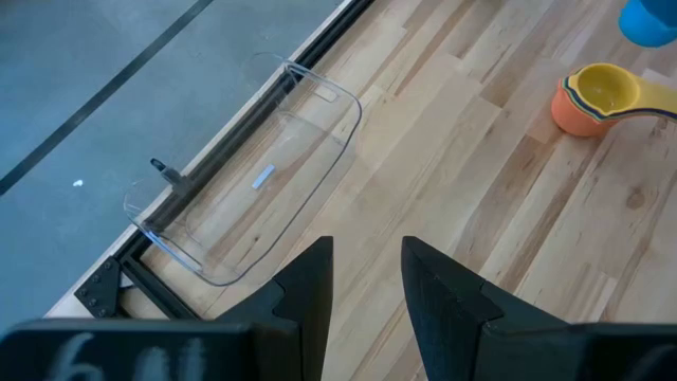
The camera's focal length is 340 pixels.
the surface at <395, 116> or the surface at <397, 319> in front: the surface at <397, 319>
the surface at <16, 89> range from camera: 174.0 cm
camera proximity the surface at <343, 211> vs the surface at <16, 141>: the surface at <343, 211>
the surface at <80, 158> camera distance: 156.0 cm
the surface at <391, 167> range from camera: 47.0 cm
